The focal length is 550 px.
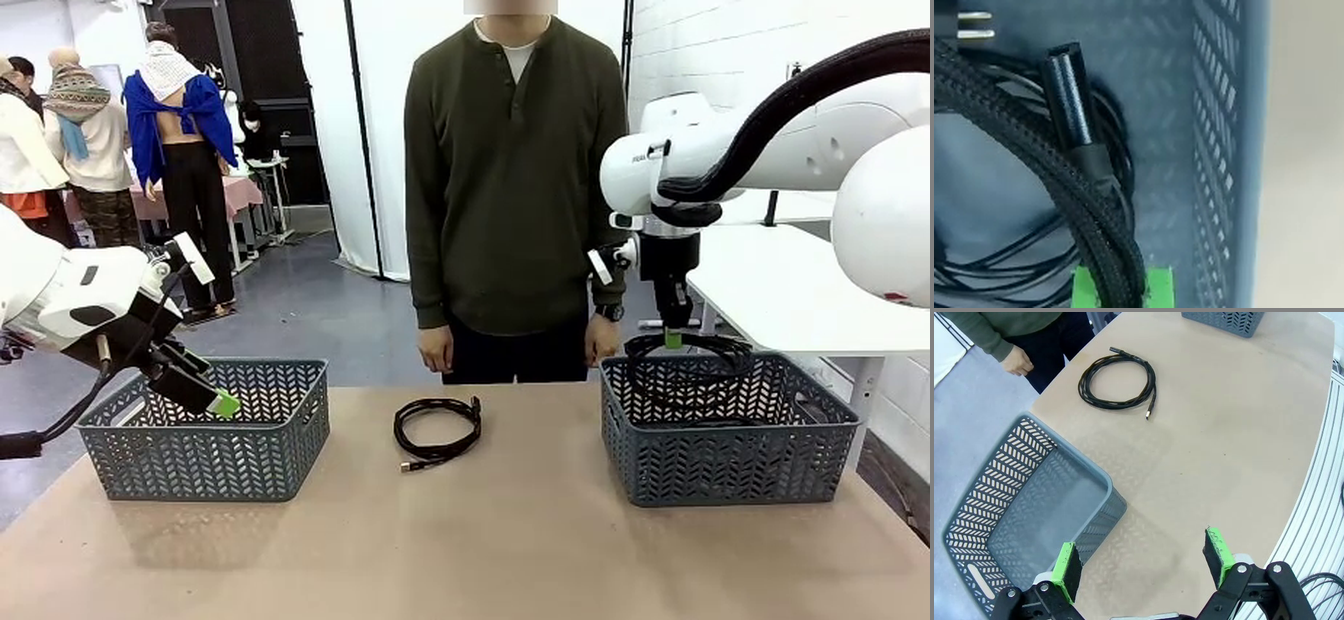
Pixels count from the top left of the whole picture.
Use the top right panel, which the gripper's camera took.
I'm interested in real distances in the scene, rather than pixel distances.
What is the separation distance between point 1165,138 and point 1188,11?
75mm

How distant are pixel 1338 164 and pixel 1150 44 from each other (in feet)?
0.460

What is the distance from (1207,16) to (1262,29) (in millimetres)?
70

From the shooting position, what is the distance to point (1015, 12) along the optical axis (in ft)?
0.912

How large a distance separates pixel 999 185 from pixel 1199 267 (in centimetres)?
12.8

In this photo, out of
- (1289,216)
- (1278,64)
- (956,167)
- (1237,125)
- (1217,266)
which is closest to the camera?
(1237,125)

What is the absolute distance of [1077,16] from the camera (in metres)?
0.279

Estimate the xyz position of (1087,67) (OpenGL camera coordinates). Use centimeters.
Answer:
(-2.8, 4.6, -29.2)

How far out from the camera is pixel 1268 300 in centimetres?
37.8

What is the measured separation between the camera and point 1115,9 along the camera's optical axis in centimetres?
27.7

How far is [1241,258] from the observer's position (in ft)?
0.665

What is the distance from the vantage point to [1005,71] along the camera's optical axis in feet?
0.899

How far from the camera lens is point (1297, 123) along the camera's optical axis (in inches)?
12.38

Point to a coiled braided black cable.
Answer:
(1033,144)

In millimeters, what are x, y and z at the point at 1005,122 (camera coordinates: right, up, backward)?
(-29, 7, -116)

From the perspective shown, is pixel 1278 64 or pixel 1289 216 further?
pixel 1289 216

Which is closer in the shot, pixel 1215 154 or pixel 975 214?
pixel 1215 154

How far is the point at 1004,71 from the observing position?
273 mm
